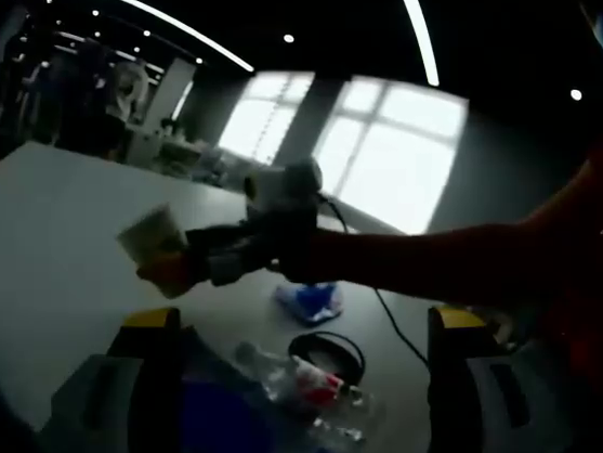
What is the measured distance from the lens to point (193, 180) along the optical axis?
2393mm

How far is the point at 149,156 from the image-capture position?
7.938 feet

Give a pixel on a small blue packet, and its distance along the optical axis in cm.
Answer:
(310, 301), 41.2 cm

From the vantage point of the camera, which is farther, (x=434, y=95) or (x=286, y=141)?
(x=286, y=141)

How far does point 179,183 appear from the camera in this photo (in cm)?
88.4

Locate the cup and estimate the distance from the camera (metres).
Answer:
[155,244], 0.168 metres

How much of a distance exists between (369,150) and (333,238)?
262.1 centimetres

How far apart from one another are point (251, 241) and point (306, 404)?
6.72 inches

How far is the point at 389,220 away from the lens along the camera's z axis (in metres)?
2.378

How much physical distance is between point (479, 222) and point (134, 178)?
8.620 ft

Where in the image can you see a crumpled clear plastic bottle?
(304, 385)

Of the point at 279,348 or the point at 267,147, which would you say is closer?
the point at 279,348

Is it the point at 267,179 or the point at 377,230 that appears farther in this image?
the point at 377,230

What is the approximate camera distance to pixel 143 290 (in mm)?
257

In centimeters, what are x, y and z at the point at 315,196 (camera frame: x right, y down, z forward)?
(1.4, -3.0, 23.2)

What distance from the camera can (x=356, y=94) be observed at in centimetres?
269.2

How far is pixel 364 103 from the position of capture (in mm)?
2624

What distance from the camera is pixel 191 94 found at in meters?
5.051

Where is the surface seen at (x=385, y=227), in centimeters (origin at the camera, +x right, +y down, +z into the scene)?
(90.9, 1.2, 236.3)

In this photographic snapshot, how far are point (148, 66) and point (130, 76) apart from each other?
12.242ft

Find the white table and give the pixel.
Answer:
(44, 242)
